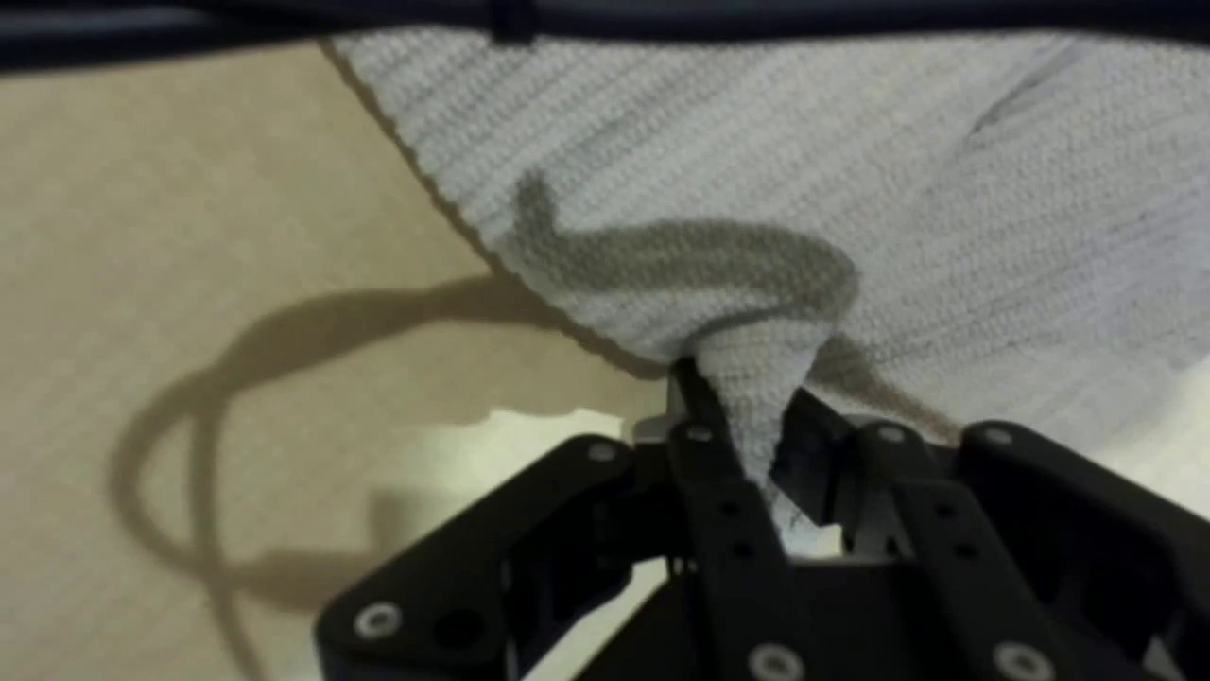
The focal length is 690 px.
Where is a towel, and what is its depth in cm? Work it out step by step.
Position in the image: (884, 220)
Opposite edges: (771, 462), (774, 45)
Size in the image = sqrt((774 - 771)^2 + (462 - 45)^2) = 417 px
Actual size ≈ 8.9 cm
Distance from the camera = focal length * actual size / size in the image = 690 * 8.9 / 417 = 14.7 cm
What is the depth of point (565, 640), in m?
0.11
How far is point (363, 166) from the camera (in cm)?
14.0
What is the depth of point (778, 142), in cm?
15.3
